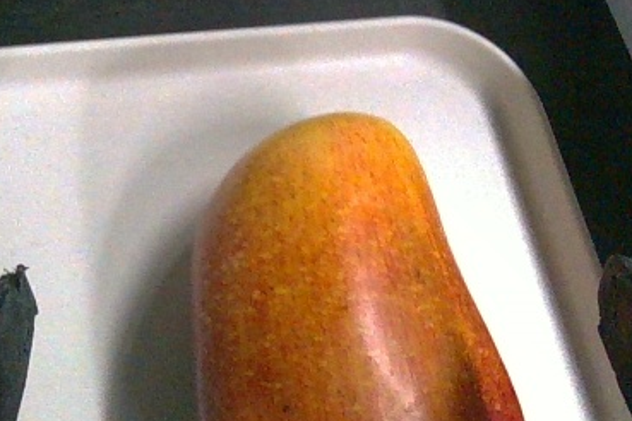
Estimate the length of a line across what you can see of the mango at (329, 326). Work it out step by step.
Actual span: about 5.3 cm
Edges: (196, 326), (485, 326)
Span in pixels = 485 - 196 = 289 px
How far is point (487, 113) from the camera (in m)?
0.19
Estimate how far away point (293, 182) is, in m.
0.13
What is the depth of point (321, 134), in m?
0.14
